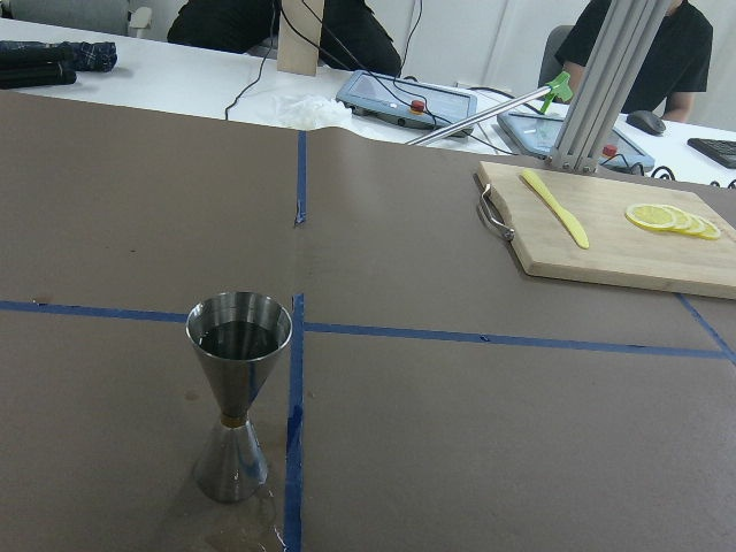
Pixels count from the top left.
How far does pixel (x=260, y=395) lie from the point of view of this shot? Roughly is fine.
Around 0.36 m.
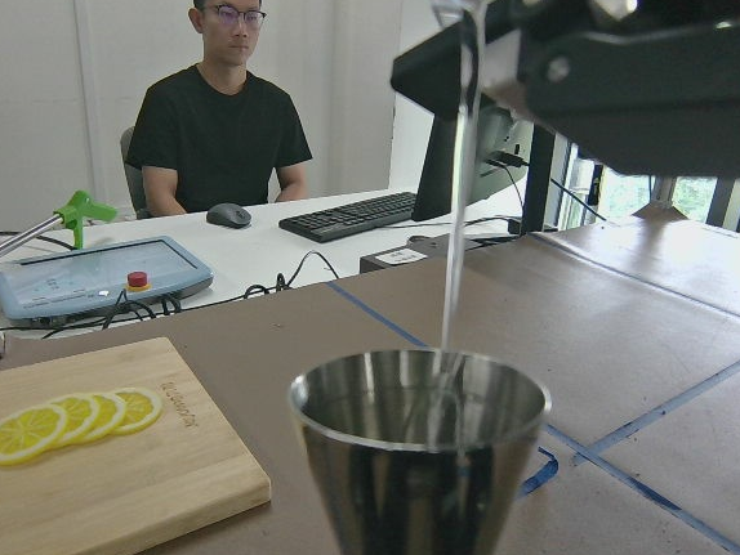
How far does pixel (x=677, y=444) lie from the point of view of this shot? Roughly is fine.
Around 0.50 m.
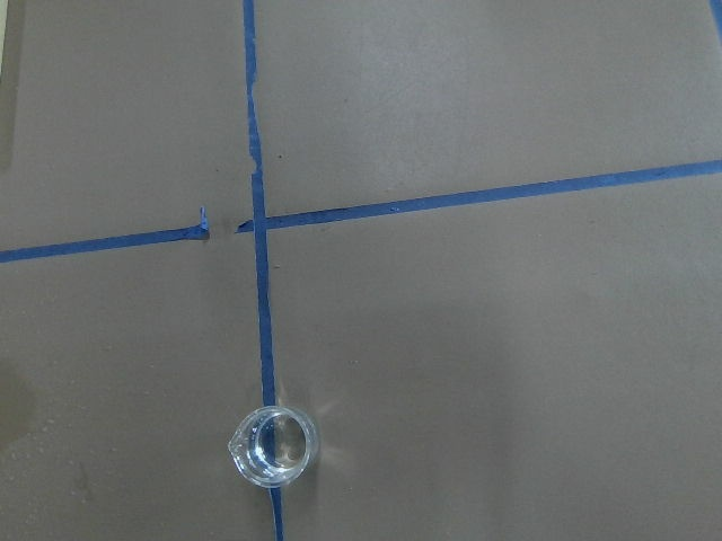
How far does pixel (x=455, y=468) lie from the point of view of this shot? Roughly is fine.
Around 0.38 m.
